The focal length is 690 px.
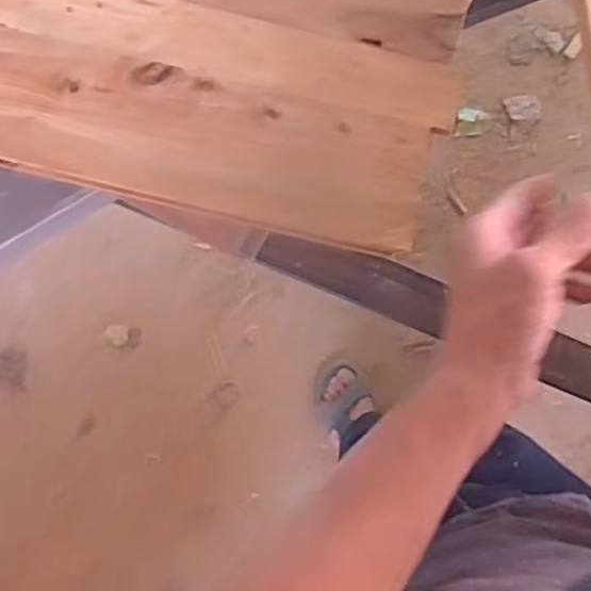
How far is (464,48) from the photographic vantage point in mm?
1424

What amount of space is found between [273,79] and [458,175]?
100.8 cm

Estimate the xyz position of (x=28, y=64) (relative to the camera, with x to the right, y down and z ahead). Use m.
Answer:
(-0.168, -0.153, 0.482)

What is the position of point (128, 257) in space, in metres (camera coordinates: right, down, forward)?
(-0.302, -0.081, 1.403)

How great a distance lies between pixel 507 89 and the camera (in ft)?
4.664

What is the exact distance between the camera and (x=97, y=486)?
1445 millimetres

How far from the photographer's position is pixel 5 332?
57.14 inches

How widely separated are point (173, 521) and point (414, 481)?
1.152 meters

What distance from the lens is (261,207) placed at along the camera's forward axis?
474 mm

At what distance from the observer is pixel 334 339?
1399 millimetres

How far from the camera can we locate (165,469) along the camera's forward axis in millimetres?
1430

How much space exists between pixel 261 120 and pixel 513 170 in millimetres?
1094

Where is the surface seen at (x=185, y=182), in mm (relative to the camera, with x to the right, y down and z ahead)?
(-68, -78, 478)

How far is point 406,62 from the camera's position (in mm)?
458

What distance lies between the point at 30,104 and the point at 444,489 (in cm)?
35.6

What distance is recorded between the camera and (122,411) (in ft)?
4.714
